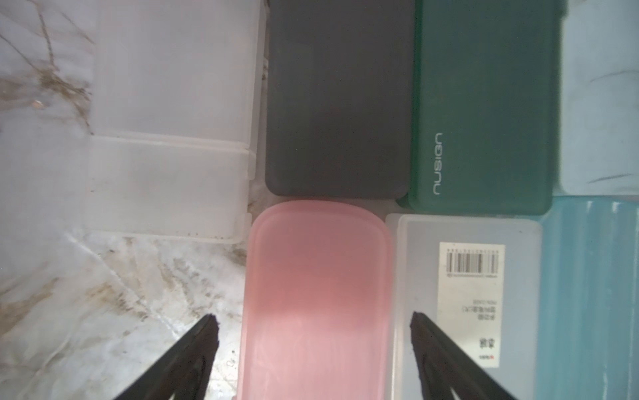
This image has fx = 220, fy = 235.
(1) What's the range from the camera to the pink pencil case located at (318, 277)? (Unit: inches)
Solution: Approx. 4.4 inches.
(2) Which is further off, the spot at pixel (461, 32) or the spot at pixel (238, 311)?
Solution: The spot at pixel (238, 311).
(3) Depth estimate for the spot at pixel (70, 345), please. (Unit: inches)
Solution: Approx. 4.8 inches.
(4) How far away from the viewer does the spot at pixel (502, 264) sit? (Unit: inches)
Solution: Approx. 4.4 inches.
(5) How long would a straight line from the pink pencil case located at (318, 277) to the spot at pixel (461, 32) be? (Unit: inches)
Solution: Approx. 5.0 inches.
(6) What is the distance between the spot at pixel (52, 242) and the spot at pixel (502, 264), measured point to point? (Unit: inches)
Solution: Approx. 9.3 inches.
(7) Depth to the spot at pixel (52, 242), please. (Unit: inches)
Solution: Approx. 4.8 inches.
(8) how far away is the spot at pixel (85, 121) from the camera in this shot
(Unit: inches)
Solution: Approx. 4.8 inches.
